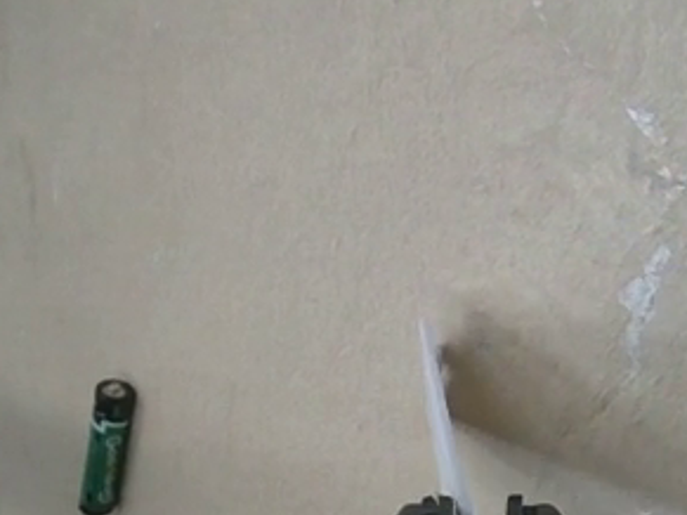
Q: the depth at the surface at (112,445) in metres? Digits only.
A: 0.294
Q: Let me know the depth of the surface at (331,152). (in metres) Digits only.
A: 0.215
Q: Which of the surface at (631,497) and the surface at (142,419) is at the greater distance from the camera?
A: surface at (142,419)
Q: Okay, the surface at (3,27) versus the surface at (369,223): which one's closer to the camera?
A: surface at (369,223)
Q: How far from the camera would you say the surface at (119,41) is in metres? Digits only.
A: 0.278
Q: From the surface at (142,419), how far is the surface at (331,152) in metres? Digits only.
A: 0.114
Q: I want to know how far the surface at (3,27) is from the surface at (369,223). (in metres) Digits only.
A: 0.175
